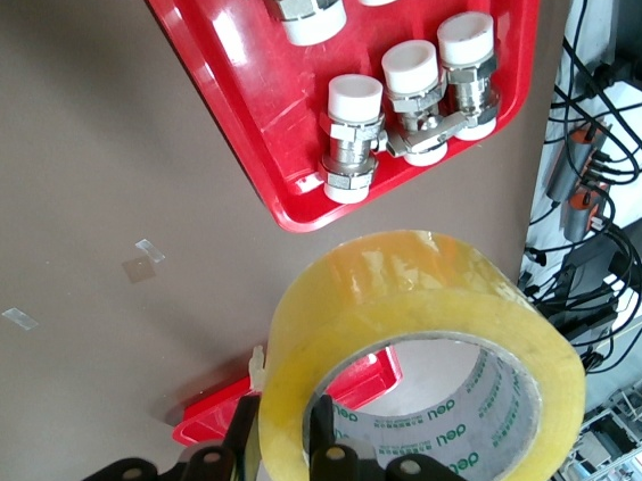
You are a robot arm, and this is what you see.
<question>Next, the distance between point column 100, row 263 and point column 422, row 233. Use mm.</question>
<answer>333 millimetres</answer>
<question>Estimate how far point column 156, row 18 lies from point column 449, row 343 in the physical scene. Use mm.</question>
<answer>719 millimetres</answer>
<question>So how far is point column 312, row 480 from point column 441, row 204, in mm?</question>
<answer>466 millimetres</answer>
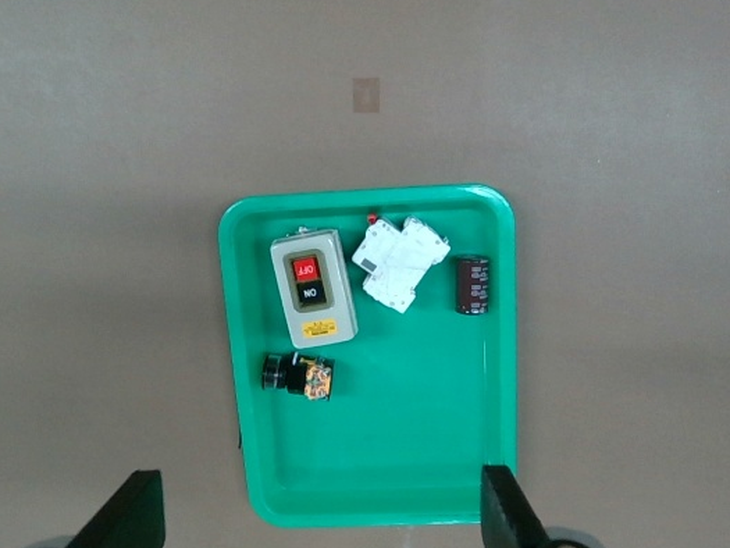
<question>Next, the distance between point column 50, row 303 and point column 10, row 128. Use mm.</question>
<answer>172 millimetres</answer>
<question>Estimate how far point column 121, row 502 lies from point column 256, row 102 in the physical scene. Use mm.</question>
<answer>416 millimetres</answer>
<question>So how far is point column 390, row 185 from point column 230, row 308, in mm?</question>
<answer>185 millimetres</answer>
